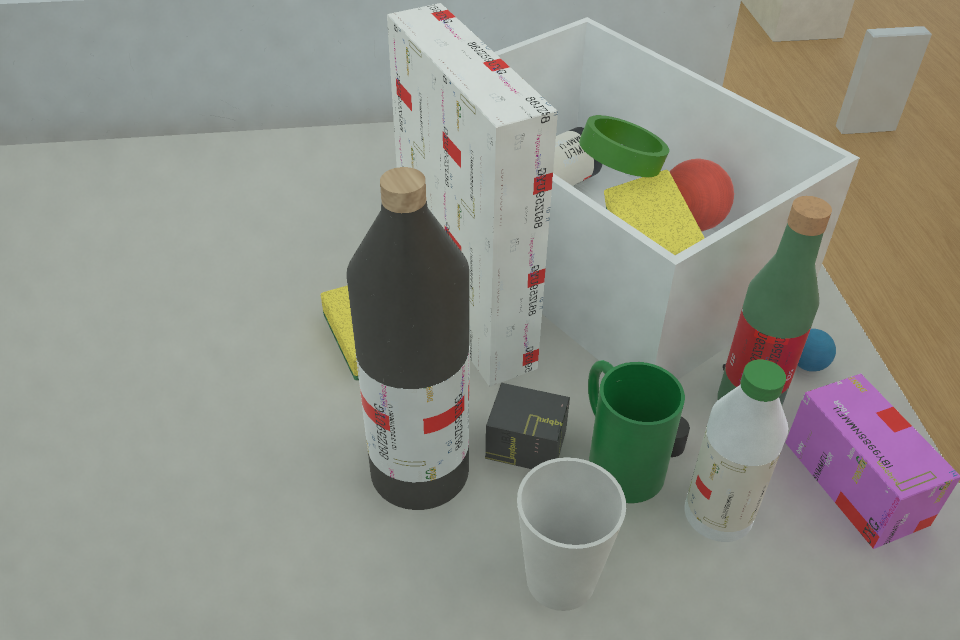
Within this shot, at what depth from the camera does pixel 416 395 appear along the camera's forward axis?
26.53 inches

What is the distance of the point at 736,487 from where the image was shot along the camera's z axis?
0.70 m

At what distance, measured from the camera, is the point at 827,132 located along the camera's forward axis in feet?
9.11

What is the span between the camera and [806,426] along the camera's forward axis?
2.607 feet

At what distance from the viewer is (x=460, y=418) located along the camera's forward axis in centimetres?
72.4

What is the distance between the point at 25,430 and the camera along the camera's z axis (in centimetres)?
83.5

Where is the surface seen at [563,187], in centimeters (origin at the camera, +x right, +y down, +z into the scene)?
(7.7, -12.2, 83.0)

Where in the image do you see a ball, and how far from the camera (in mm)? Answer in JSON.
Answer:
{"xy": [817, 351], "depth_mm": 870}

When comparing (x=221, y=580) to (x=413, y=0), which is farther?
(x=413, y=0)

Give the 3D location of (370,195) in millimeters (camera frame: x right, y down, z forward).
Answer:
(-134, -152, 1105)

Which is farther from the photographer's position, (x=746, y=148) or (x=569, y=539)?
(x=746, y=148)

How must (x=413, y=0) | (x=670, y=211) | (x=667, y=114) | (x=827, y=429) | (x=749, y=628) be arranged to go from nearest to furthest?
1. (x=749, y=628)
2. (x=827, y=429)
3. (x=670, y=211)
4. (x=667, y=114)
5. (x=413, y=0)

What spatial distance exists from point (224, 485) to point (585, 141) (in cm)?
48.6

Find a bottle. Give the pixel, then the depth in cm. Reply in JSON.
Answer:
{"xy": [738, 455], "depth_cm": 68.0}

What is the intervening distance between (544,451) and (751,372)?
205 millimetres

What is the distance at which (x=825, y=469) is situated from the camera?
0.79 m

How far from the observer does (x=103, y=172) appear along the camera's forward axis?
113.5cm

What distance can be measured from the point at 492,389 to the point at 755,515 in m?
0.27

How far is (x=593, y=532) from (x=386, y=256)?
280 mm
